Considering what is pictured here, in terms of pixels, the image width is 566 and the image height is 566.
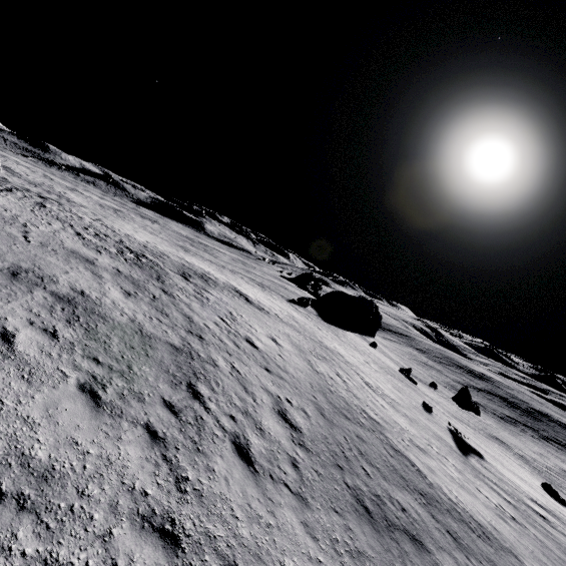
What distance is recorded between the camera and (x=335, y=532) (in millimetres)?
8293

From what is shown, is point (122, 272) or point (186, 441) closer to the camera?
point (186, 441)

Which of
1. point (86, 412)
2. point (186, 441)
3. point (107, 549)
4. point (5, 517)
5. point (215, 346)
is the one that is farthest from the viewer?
point (215, 346)

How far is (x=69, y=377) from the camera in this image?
746 cm

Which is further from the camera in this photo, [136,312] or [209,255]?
[209,255]

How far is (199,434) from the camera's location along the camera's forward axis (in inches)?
327

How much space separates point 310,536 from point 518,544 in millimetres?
11890

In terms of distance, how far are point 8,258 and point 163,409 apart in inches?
318

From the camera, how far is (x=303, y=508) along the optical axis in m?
8.32

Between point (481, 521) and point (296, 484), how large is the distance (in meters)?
9.77

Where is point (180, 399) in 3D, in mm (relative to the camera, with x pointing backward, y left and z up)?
(-9096, 2897, -3286)

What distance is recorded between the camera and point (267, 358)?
52.2 feet

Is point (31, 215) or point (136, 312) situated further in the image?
point (31, 215)

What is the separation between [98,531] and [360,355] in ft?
110

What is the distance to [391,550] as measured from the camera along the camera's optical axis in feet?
29.1

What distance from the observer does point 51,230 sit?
16862mm

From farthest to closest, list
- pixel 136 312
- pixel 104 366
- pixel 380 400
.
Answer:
pixel 380 400 > pixel 136 312 > pixel 104 366

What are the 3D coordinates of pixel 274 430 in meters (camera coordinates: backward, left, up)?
(-10.57, 0.27, -4.79)

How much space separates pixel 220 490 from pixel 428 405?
32.7m

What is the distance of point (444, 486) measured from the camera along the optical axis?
14.3 m

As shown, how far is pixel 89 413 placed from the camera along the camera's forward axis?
6.90m

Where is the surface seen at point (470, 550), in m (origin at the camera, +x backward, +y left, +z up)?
(-10.94, -6.14, -8.78)

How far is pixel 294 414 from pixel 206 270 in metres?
21.4
